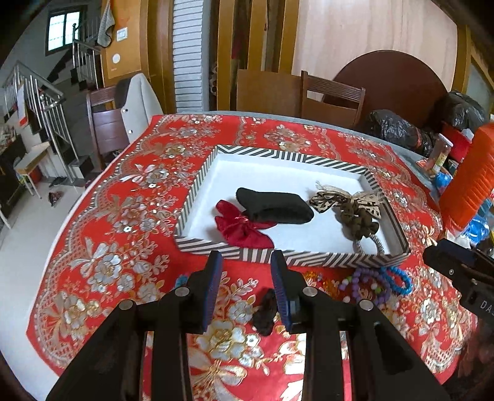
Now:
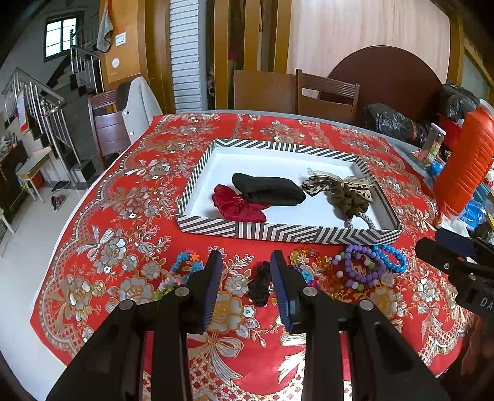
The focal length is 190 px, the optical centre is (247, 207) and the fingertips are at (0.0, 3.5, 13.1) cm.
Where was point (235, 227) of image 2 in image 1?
[239, 252]
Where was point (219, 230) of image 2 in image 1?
[221, 253]
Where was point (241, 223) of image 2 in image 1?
[246, 249]
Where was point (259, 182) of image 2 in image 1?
[265, 199]
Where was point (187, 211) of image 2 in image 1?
[186, 229]
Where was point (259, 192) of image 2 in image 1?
[265, 211]
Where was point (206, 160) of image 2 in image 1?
[207, 169]
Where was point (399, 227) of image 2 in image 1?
[407, 249]
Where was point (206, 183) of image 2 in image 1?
[207, 196]
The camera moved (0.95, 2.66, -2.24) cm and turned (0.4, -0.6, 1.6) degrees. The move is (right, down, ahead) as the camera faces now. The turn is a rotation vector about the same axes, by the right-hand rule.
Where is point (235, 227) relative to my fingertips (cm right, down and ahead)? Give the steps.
Match in image 1: (239, 252)
Lens distortion: small
Corrected for the turn = (239, 252) rotated by (-0.4, 0.6, -1.6) degrees = (242, 254)
Shift in y = 254 − 227 = 27 px
Pixels from centre = 254 − 207 = 47 px
Depth = (focal length × move down − pixels from centre × move ahead) ÷ shift = (190 × 2.66 − 47 × (-2.24)) ÷ 27 = (505.4 − (-105.28)) ÷ 27 = 610.68 ÷ 27 = 22.6 cm
Right of the camera = (x − centre x) × depth ÷ focal length = (235 − 247) × 22.6 ÷ 190 = -1.4 cm
Down from the camera = (y − centre y) × depth ÷ focal length = (227 − 207) × 22.6 ÷ 190 = 2.4 cm
Offset = (right, down, depth) − fingertips = (-1.4, 2.4, 22.6) − (0.0, 3.5, 13.1) = (-1.4, -1.1, 9.5) cm
Would closing now pinch that exact spot? no
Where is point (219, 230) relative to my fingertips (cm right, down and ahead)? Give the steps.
Match in image 1: (221, 253)
Lens distortion: small
Corrected for the turn = (221, 253) rotated by (-0.4, 0.6, -1.6) degrees = (224, 255)
Shift in y = 255 − 230 = 25 px
Pixels from centre = 255 − 207 = 48 px
Depth = (focal length × move down − pixels from centre × move ahead) ÷ shift = (190 × 2.66 − 48 × (-2.24)) ÷ 25 = (505.4 − (-107.52)) ÷ 25 = 612.92 ÷ 25 = 24.5 cm
Right of the camera = (x − centre x) × depth ÷ focal length = (219 − 247) × 24.5 ÷ 190 = -3.6 cm
Down from the camera = (y − centre y) × depth ÷ focal length = (230 − 207) × 24.5 ÷ 190 = 3.0 cm
Offset = (right, down, depth) − fingertips = (-3.6, 3.0, 24.5) − (0.0, 3.5, 13.1) = (-3.6, -0.5, 11.4) cm
Would closing now pinch that exact spot? no
